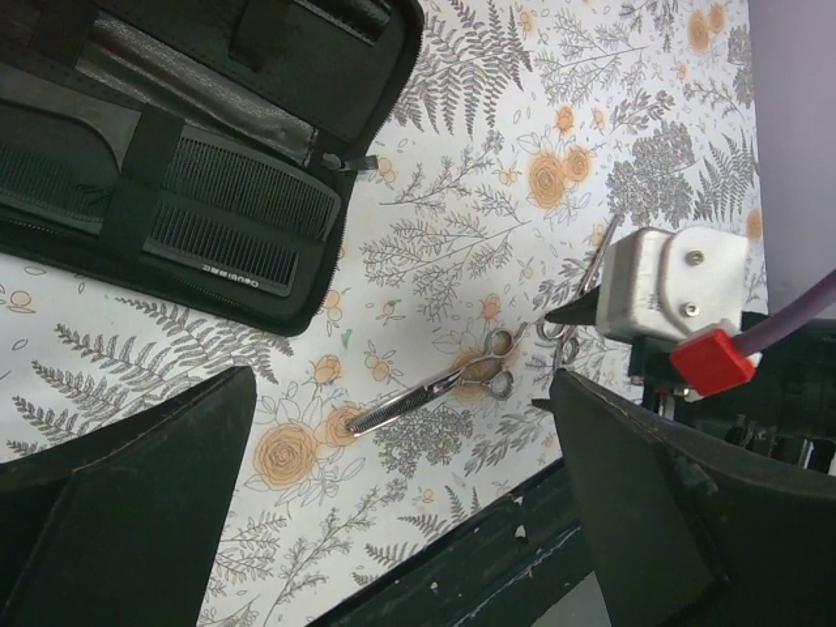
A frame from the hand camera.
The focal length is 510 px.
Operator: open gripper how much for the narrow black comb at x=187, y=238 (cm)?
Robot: approximately 2.7 centimeters
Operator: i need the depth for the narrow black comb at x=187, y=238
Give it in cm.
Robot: approximately 26.4 centimeters
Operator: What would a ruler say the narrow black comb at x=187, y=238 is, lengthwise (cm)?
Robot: approximately 7.6 centimeters
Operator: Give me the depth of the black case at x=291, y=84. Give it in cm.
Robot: approximately 28.1 centimeters
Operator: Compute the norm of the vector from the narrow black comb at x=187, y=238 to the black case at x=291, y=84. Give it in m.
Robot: approximately 0.103 meters
